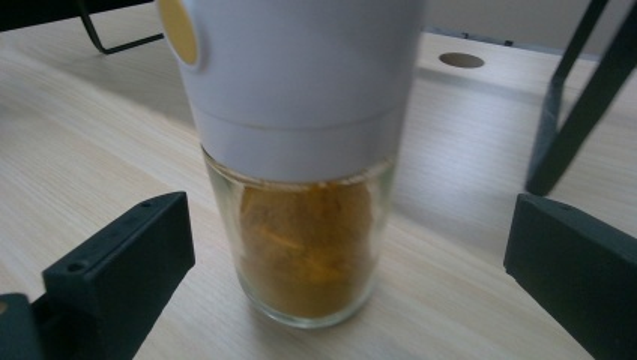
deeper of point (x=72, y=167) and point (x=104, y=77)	Point (x=104, y=77).
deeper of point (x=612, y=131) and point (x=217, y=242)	Point (x=612, y=131).
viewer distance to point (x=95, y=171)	24.9cm.
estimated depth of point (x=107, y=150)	27.1cm.
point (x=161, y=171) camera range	24.7cm.
